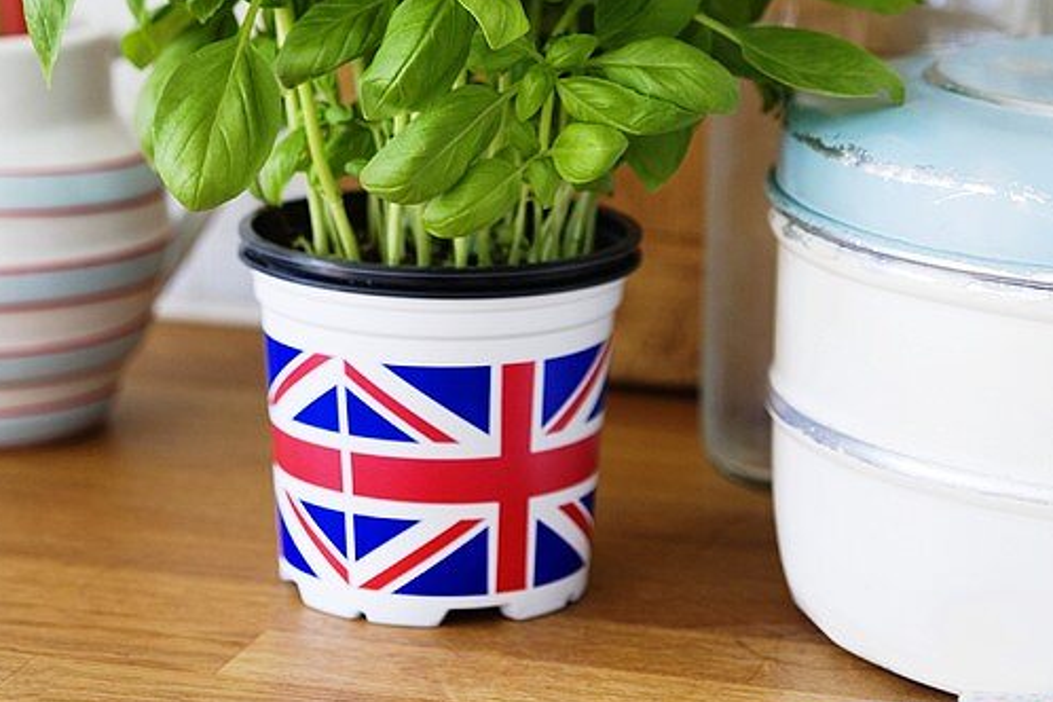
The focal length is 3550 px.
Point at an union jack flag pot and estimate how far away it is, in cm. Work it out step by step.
Position in the image: (434, 426)
Opposite edges: (419, 273), (449, 612)
Size in the image = √((449 - 419)² + (612 - 273)²) = 340 px
Actual size ≈ 10.7 cm
Distance from the camera = focal length × actual size / size in the image = 3550 × 10.7 / 340 = 111.7 cm
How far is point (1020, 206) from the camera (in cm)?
103.7
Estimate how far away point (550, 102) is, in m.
1.084
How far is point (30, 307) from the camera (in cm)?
126.2
